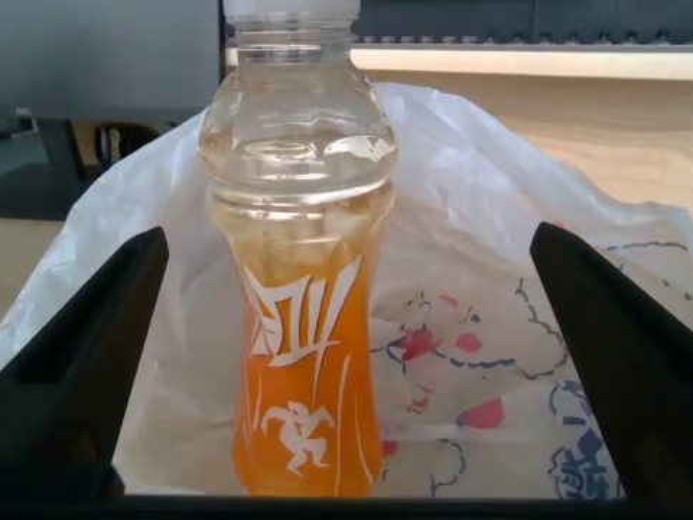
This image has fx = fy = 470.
- Distance of the bag at (x=494, y=289) from the lens?
- 13.1 in
- Which is at less depth: pixel (x=545, y=119) or pixel (x=599, y=301)?
- Pixel (x=599, y=301)
- Could you work out the distance between pixel (x=495, y=465) and the bag at (x=494, y=289)?
- 4.9 in
